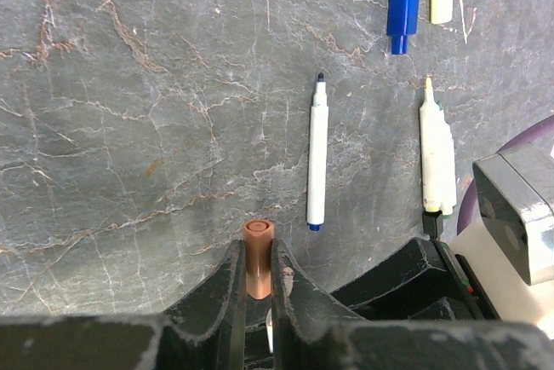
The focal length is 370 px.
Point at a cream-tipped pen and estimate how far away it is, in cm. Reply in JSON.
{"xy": [437, 156], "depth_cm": 28.6}
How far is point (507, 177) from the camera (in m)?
0.136
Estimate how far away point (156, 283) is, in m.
0.167
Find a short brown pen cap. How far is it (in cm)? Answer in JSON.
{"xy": [259, 232], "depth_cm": 13.9}
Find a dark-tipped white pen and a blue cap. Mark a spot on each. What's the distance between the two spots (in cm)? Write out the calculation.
Dark-tipped white pen: pixel (316, 151), depth ≈ 19.9 cm
Blue cap: pixel (401, 19), depth ≈ 20.8 cm
Offset across the image ≈ 9.1 cm
Depth offset = 20.8 - 19.9 = 0.9 cm
Distance = √(offset across the image² + depth offset²) = √(9.1² + 0.9²) = 9.1 cm
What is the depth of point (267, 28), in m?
0.165
